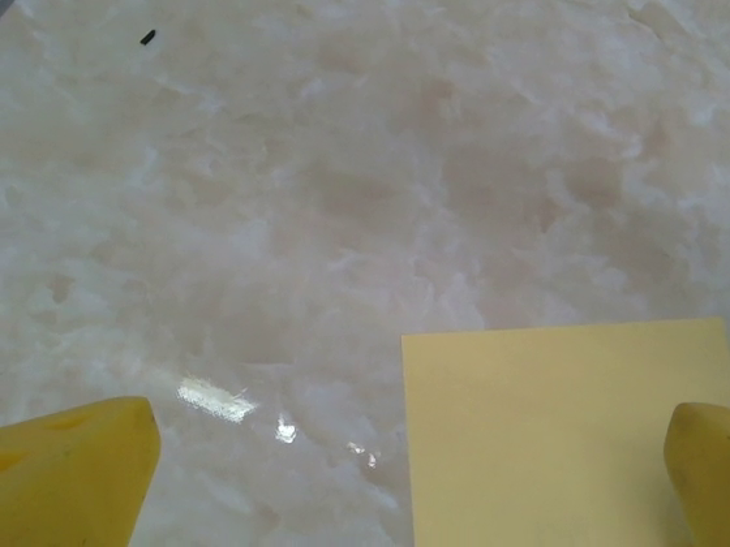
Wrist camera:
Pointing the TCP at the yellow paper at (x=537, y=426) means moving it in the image down.
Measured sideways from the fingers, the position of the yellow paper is 6.5 centimeters to the right.
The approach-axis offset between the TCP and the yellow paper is 12.6 centimeters.
